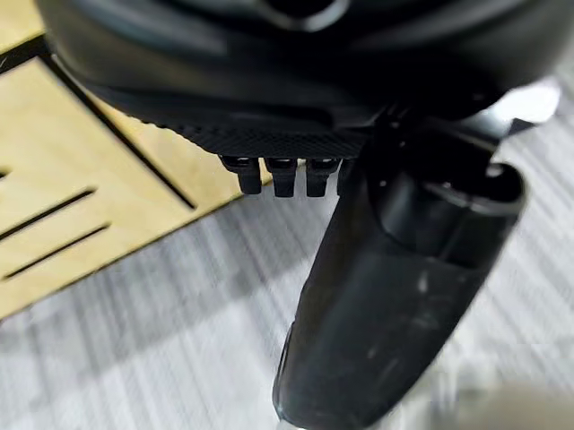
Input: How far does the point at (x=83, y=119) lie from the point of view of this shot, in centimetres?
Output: 31.7 centimetres.
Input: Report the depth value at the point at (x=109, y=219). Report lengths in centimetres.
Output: That's 47.5 centimetres.
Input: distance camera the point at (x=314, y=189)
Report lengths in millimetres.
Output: I'd estimate 169 millimetres.
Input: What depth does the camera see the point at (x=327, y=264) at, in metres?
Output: About 0.066 metres from the camera.
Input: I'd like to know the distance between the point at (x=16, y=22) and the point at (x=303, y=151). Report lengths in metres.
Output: 0.317 metres or so.
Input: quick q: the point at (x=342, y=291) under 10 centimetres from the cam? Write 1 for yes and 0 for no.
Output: 1
